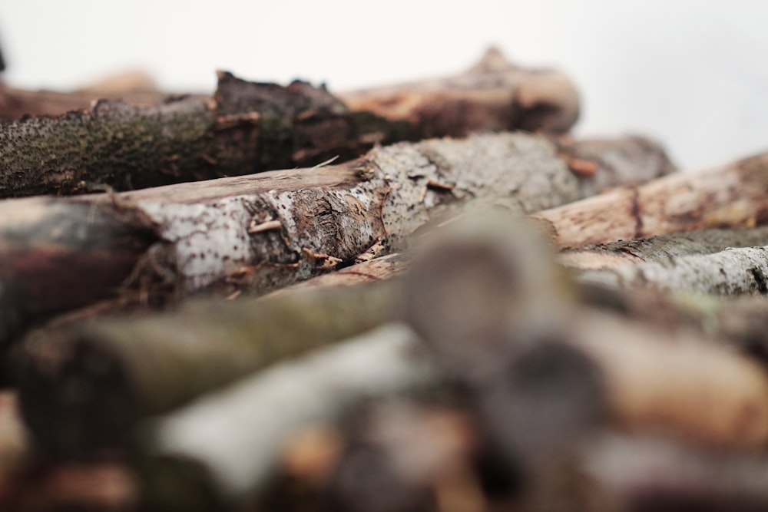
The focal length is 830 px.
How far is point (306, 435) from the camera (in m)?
0.382
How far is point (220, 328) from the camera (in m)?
0.428
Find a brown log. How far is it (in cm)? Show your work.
Pixel: (173, 360)
Opposite edges: (23, 406), (395, 295)
Apparent span = √((395 - 23)² + (406 - 295)²) = 388 px
Actual span ≈ 19.0 cm
Distance from the camera = focal length · actual span / apparent span = 830 · 19.0 / 388 = 40.6 cm
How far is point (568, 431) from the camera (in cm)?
37.2
